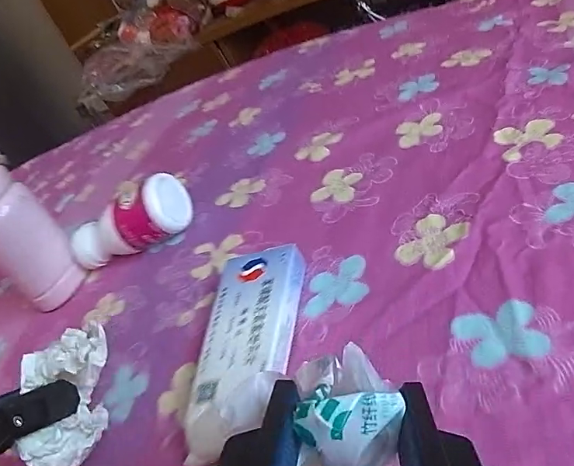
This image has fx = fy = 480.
**Question:** What's the z-distance of the point at x=481, y=6 from the camera?
**Answer:** 0.473 m

**Question:** What's the z-distance of the point at x=418, y=68 from the camera?
**Answer:** 0.411 m

**Question:** What's the z-distance of the point at x=474, y=315 from the camera?
**Answer:** 0.198 m

**Question:** What's the z-distance of the point at x=61, y=102 from the camera?
**Answer:** 2.103 m

**Question:** What's the z-distance of the point at x=8, y=225 from the camera?
**Answer:** 0.349 m

**Question:** What's the z-distance of the point at x=72, y=199 from the camera?
**Answer:** 0.596 m

**Question:** How far into the scene is the point at x=412, y=201, counting from the camera?
**Answer:** 0.275 m

**Question:** Estimate the real-world distance between the point at x=72, y=199 and the point at x=418, y=68.
**Answer:** 0.458 m

